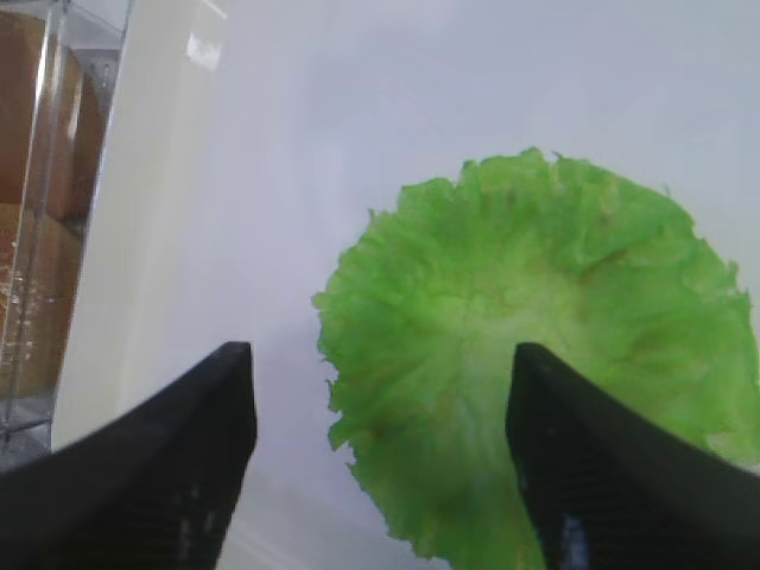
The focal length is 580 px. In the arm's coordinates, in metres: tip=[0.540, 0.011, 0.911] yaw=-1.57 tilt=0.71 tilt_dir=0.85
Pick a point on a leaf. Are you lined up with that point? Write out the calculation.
Leaf: at (511, 285)
Going straight down, the gripper lands at: (476, 365)
Offset right in the picture ≈ 0.010 m
Offset up in the picture ≈ 0.023 m
Picture right, in the arm's axes = (cos(yaw), sin(yaw)) = (cos(-1.57), sin(-1.57)) = (0.001, -1.000)
Picture up, in the arm's axes = (-sin(yaw), cos(yaw)) = (1.000, 0.001)
Move = offset right * picture right + offset up * picture up = 0.010 * (0.001, -1.000) + 0.023 * (1.000, 0.001) = (0.023, -0.010) m
New position = tip + move = (0.540, 0.011) + (0.023, -0.010) = (0.563, 0.001) m
Length of the move = sqrt(0.023^2 + (-0.010)^2) = 0.025 m
Lined up (within 0.02 m)? 0.025 >= 0.02, so no
